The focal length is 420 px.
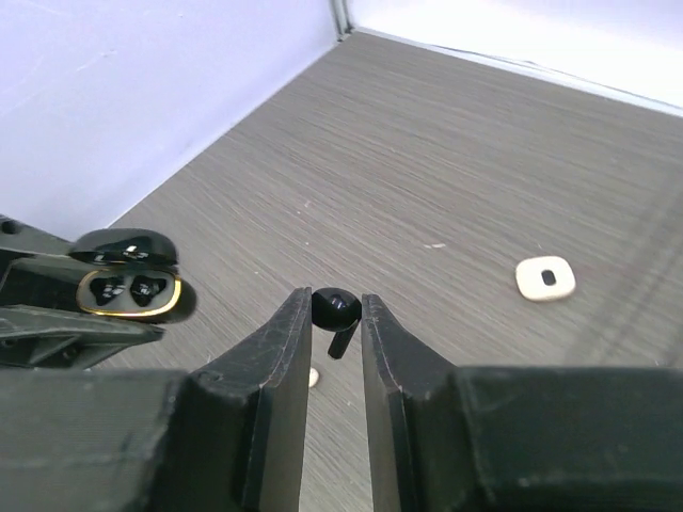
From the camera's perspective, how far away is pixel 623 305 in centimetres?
39.9

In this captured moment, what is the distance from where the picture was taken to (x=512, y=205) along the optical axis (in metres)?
0.495

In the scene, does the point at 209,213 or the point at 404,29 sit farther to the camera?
the point at 404,29

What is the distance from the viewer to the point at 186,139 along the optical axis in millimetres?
737

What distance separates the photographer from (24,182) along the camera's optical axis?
0.592 metres

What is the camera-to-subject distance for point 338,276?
1.607 feet

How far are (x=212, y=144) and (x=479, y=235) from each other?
0.461 metres

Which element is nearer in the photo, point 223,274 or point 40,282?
point 40,282

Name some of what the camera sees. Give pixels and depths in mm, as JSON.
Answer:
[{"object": "black earbud", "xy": [335, 309], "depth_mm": 143}, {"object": "case", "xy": [130, 290], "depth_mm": 194}]

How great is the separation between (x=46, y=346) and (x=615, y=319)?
0.451 meters

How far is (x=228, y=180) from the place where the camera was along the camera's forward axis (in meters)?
0.634

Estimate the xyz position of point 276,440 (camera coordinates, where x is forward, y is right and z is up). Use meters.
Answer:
(0.076, -0.012, -0.034)

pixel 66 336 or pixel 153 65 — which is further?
pixel 153 65

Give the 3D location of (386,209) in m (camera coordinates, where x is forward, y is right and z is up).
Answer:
(0.532, 0.055, 0.058)

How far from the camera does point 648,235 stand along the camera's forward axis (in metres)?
0.435

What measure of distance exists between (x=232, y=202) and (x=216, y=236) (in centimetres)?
6.2

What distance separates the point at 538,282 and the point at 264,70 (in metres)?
0.630

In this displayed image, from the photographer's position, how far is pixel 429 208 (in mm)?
519
